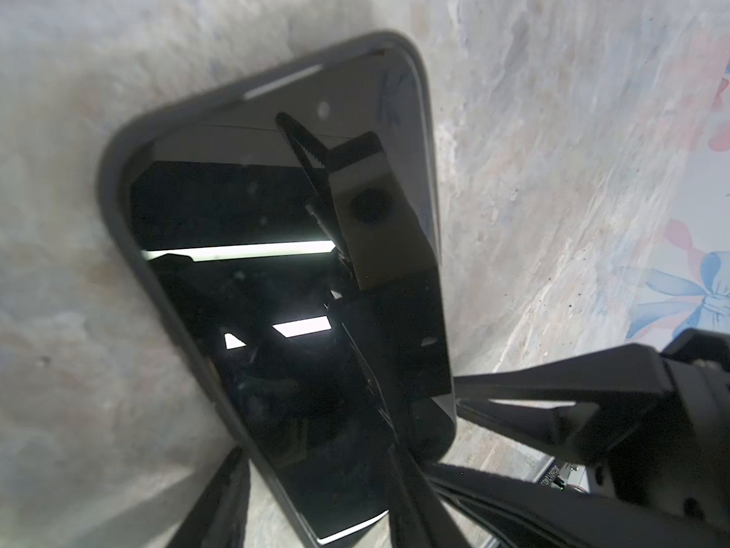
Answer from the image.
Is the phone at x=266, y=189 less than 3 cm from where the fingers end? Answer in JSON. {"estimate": false}
